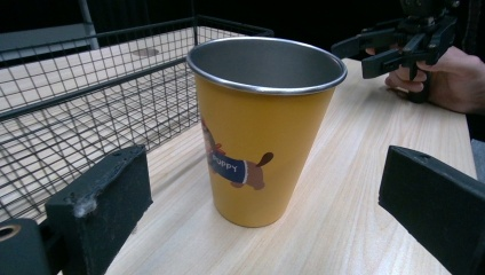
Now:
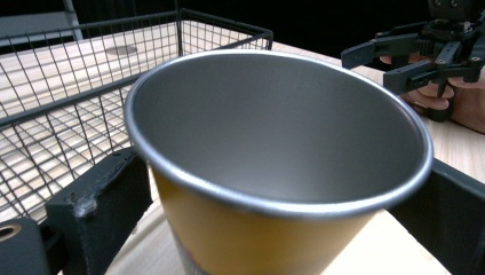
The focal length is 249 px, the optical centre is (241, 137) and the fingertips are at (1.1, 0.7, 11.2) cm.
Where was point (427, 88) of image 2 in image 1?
[403, 73]
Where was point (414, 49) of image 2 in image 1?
[393, 42]
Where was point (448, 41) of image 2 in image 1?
[416, 33]
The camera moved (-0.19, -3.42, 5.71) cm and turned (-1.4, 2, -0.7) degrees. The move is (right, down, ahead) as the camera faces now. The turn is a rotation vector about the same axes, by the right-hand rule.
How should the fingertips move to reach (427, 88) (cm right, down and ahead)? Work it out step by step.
Same point in image 1: (403, 73)
Lens distortion: small
With the camera's turn undone = (403, 73) rotated by (1.4, -2, 0.7) degrees = (393, 70)
Parallax in x = 393 - 427 = -34 px
Pixels from centre = 393 - 241 = 152 px
Depth = (focal length * move right - pixels from centre * move ahead) / parallax = (249 * (-0.19) - 152 * 5.71) / (-34) = (-47.31 - 867.92) / (-34) = -915.23 / (-34) = 26.9 cm
Right of the camera ≈ 20.4 cm
Down from the camera ≈ -5.3 cm
Offset = (right, down, depth) - fingertips = (20.4, -5.3, 26.9) - (1.1, 0.7, 11.2) = (19.3, -6.0, 15.7) cm
Between the fingers? no
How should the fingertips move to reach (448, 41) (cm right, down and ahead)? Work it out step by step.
Same point in image 1: (416, 33)
Lens distortion: small
With the camera's turn undone = (416, 33) rotated by (1.4, -2, 0.7) degrees = (406, 30)
Parallax in x = 406 - 448 = -42 px
Pixels from centre = 406 - 241 = 165 px
Depth = (focal length * move right - pixels from centre * move ahead) / parallax = (249 * (-0.19) - 165 * 5.71) / (-42) = (-47.31 - 942.15) / (-42) = -989.46 / (-42) = 23.6 cm
Right of the camera ≈ 20.0 cm
Down from the camera ≈ -9.1 cm
Offset = (right, down, depth) - fingertips = (20.0, -9.1, 23.6) - (1.1, 0.7, 11.2) = (18.9, -9.8, 12.4) cm
Between the fingers? no
